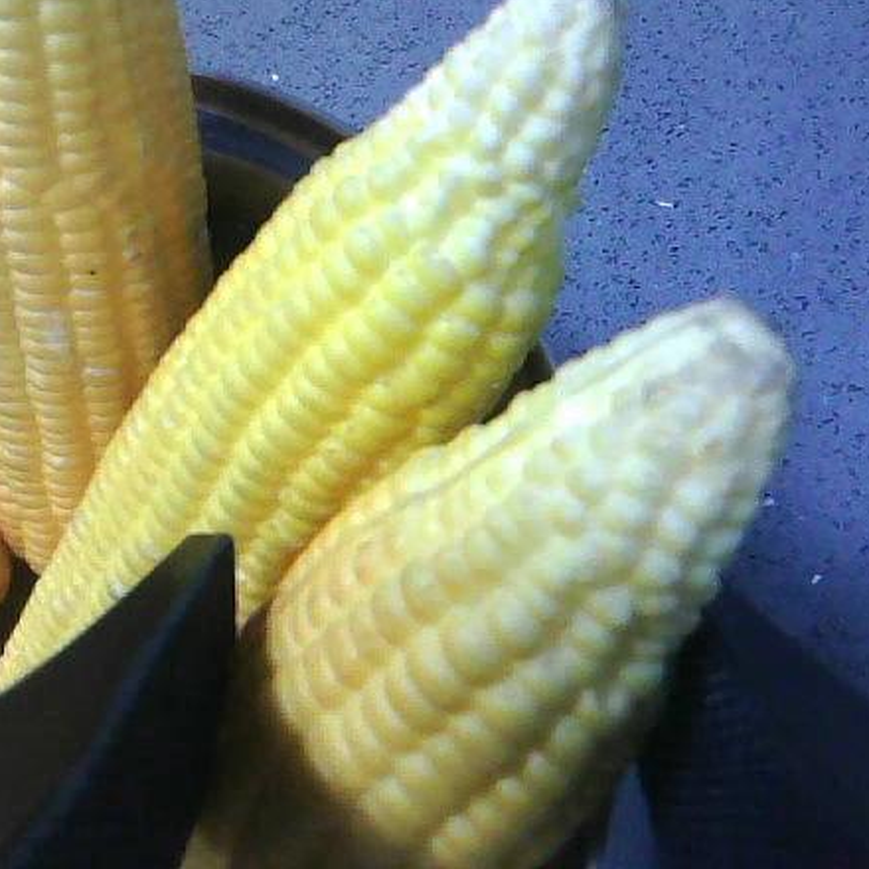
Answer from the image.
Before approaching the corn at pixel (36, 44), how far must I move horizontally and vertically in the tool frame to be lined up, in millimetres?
56 mm left; 65 mm up
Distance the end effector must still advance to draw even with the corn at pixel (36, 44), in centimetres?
3.9 cm
